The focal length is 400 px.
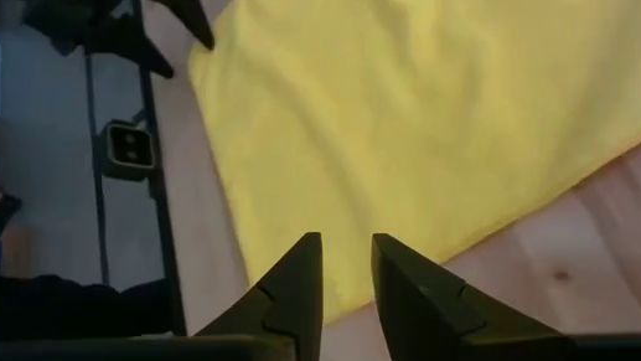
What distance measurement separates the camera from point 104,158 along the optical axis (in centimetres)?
36.4

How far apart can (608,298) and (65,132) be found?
2.96 metres

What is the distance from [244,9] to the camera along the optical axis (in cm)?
36.3

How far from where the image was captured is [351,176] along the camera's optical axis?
0.27m

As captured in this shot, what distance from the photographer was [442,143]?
23.9cm

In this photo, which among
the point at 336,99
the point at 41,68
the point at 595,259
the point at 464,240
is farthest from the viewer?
the point at 41,68

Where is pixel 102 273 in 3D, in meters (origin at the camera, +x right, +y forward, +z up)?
(-1.106, 2.027, -0.471)

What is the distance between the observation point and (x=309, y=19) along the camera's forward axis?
1.033 feet

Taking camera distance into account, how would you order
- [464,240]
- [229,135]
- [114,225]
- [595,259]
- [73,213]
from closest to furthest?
[595,259]
[464,240]
[229,135]
[114,225]
[73,213]

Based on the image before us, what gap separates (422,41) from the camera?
255mm

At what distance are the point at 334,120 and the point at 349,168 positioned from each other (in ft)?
0.12

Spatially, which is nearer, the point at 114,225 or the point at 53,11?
the point at 53,11

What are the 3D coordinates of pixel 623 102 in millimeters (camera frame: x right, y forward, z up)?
(143, 191, 37)

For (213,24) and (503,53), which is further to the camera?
(213,24)

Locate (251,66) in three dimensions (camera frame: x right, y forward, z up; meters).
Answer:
(-0.060, 0.347, 0.098)

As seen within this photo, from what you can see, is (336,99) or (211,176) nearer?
(336,99)

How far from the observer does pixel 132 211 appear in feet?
6.38

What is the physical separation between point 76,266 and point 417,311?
256.8 centimetres

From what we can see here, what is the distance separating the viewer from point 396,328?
8.9 cm

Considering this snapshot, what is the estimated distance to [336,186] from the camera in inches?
10.91

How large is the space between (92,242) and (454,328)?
2434 mm

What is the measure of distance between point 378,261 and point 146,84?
417 millimetres

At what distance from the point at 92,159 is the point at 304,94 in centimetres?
233.7
